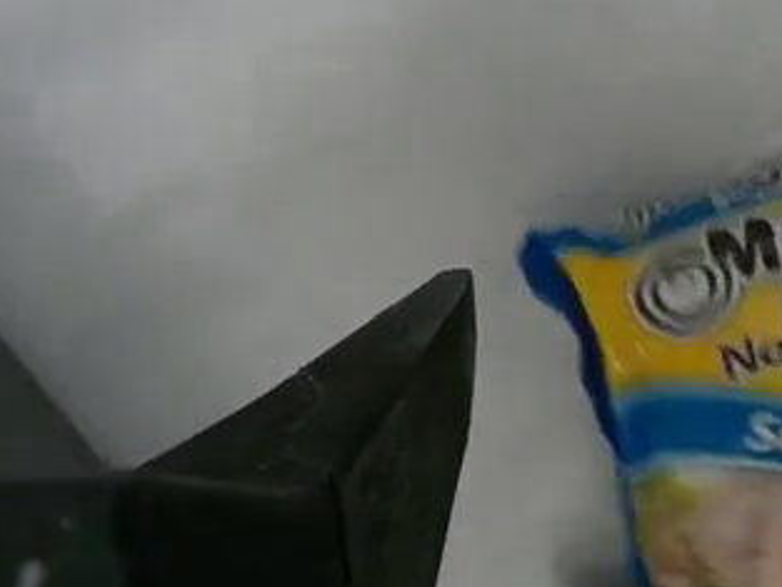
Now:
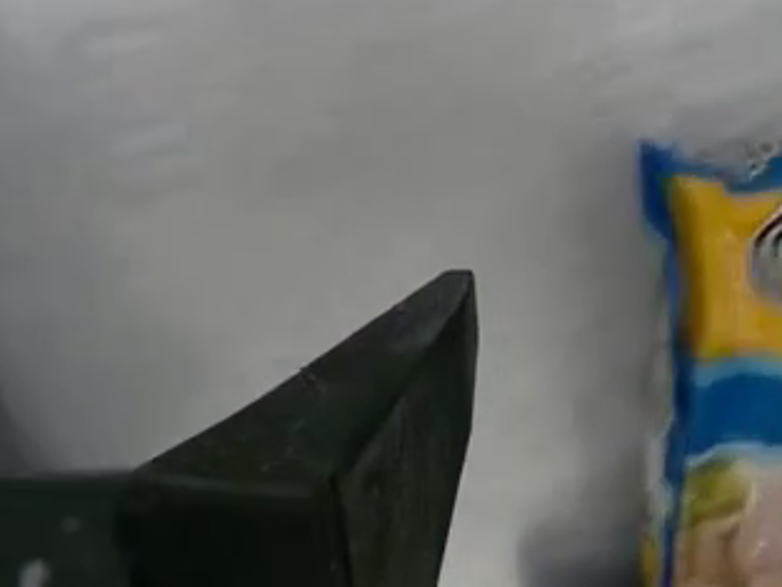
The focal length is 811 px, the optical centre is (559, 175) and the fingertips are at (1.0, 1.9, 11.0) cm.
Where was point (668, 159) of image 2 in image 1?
[552, 240]
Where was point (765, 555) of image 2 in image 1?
[723, 548]
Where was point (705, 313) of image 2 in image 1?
[606, 357]
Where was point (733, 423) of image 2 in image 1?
[659, 440]
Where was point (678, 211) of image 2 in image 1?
[567, 279]
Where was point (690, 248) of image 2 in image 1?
[582, 307]
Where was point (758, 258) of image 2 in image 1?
[642, 305]
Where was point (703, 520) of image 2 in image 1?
[657, 522]
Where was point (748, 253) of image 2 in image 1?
[631, 304]
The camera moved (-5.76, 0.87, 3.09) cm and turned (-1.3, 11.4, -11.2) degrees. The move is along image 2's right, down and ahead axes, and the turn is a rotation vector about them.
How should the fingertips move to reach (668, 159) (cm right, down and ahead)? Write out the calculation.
In image 1: (552, 240)
Lens distortion: small
With the camera's turn undone = (552, 240) rotated by (1.3, -11.4, 11.2) degrees = (378, 204)
Shift in x = 378 - 668 = -290 px
Pixels from centre = 378 - 559 = -181 px
Depth = (focal length * move right - pixels from centre * move ahead) / shift = (811 * (-5.76) - (-181) * 3.09) / (-290) = (-4671.36 - (-559.29)) / (-290) = -4112.07 / (-290) = 14.2 cm
Right of the camera = (x - centre x) * depth / focal length = (668 - 559) * 14.2 / 811 = 1.9 cm
Down from the camera = (y - centre y) * depth / focal length = (159 - 175) * 14.2 / 811 = -0.3 cm
From the fingertips = (right, down, depth) - fingertips = (1.9, -0.3, 14.2) - (1.0, 1.9, 11.0) = (0.9, -2.2, 3.2) cm
Is that point where the fingertips would close? no
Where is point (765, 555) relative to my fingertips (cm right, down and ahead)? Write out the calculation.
In image 1: (723, 548)
Lens distortion: small
With the camera's turn undone = (723, 548) rotated by (1.3, -11.4, 11.2) degrees = (488, 531)
Shift in x = 488 - 765 = -277 px
Pixels from centre = 488 - 559 = -71 px
Depth = (focal length * move right - pixels from centre * move ahead) / shift = (811 * (-5.76) - (-71) * 3.09) / (-277) = (-4671.36 - (-219.39)) / (-277) = -4451.97 / (-277) = 16.1 cm
Right of the camera = (x - centre x) * depth / focal length = (765 - 559) * 16.1 / 811 = 4.1 cm
Down from the camera = (y - centre y) * depth / focal length = (555 - 175) * 16.1 / 811 = 7.5 cm
From the fingertips = (right, down, depth) - fingertips = (4.1, 7.5, 16.1) - (1.0, 1.9, 11.0) = (3.1, 5.6, 5.1) cm
Is that point where the fingertips would close? no
